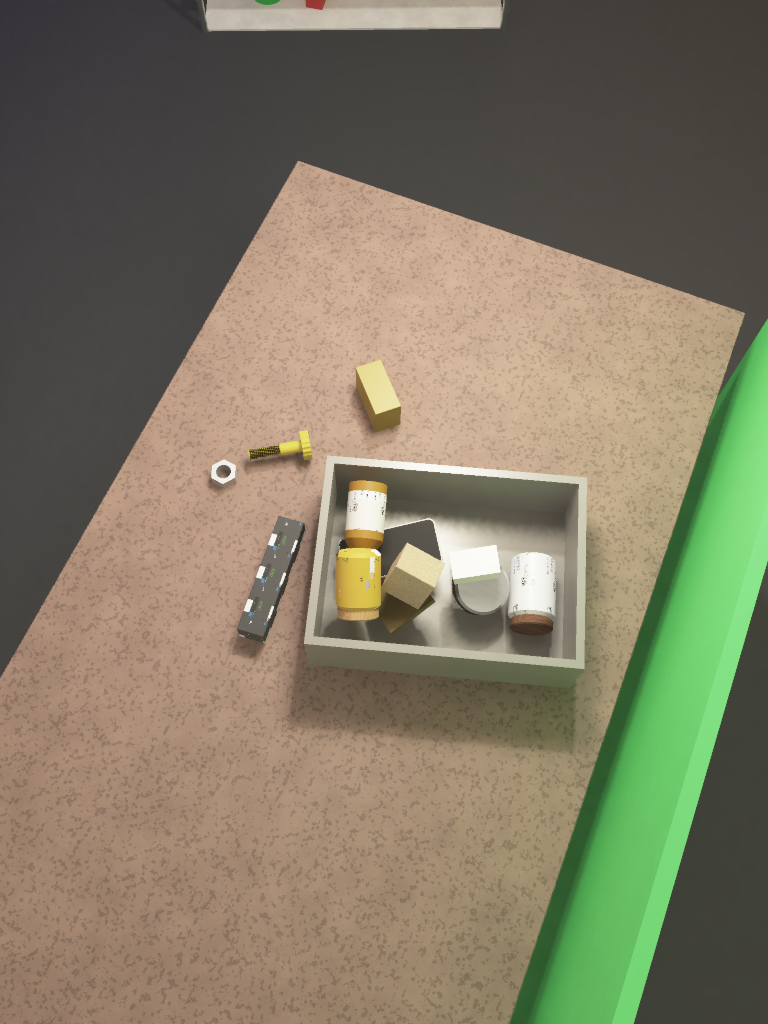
What's the z-distance of the spot at column 567, row 319 from the camera (metres)? Just the number.
Answer: 1.80
I'd like the distance from the camera to the spot at column 370, row 410. (in metres) Just the number.
Answer: 1.69
Work out how far the spot at column 745, row 696 is from the camera's viewpoint. (in metres) Just the number.
Answer: 2.27
The block at column 378, row 396 is how far from the camera (metres)? Just the number.
Answer: 1.66
